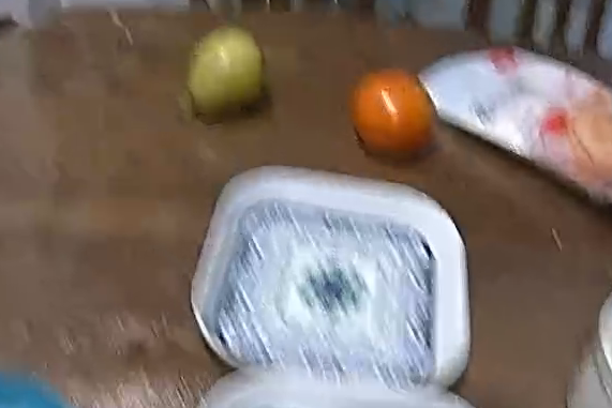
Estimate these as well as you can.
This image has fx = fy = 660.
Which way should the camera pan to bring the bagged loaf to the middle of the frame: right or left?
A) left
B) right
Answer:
B) right
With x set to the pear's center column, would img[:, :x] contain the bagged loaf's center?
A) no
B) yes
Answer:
A) no
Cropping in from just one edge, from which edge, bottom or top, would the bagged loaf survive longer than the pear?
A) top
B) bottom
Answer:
A) top
